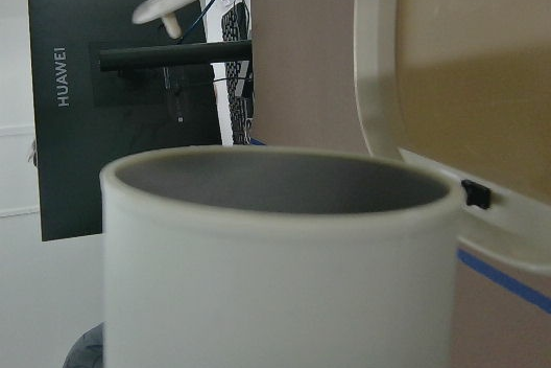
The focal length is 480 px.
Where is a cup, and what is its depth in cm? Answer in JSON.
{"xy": [266, 258], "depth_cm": 9.6}
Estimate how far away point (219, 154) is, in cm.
17.7
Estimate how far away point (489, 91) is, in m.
0.202
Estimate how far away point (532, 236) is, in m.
0.149
